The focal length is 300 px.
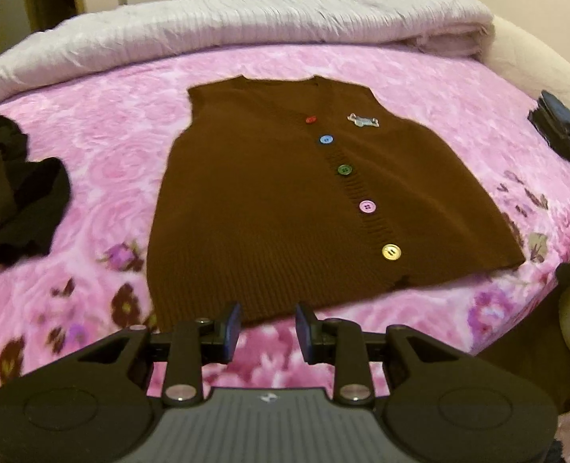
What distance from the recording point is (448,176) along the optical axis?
36.6 centimetres

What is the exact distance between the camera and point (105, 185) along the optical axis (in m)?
0.331

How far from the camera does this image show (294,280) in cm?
25.3

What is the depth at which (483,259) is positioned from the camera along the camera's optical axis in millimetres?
276

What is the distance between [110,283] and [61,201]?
0.148 m

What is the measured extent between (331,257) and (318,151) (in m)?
0.163

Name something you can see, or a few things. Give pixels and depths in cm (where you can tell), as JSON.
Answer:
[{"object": "cream cushion", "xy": [532, 57]}, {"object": "brown knitted button-front vest", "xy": [274, 204], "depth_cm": 30.6}, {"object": "pink floral bed blanket", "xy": [114, 149], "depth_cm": 38.5}, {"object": "rolled pale grey duvet", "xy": [203, 30], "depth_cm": 61.1}]

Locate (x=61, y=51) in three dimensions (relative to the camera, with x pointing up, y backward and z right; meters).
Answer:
(0.461, -0.486, -0.550)

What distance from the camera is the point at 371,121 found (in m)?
0.458

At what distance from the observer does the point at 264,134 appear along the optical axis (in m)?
0.395

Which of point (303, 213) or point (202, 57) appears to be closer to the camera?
point (303, 213)

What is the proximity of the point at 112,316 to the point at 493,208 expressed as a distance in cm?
45.2

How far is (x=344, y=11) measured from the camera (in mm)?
738

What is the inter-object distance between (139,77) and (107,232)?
18.54 inches

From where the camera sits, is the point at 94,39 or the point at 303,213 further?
the point at 94,39

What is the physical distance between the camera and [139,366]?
72 millimetres

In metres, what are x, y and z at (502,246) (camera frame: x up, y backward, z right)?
(-0.016, -0.294, 0.267)

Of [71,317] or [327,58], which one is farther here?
[327,58]
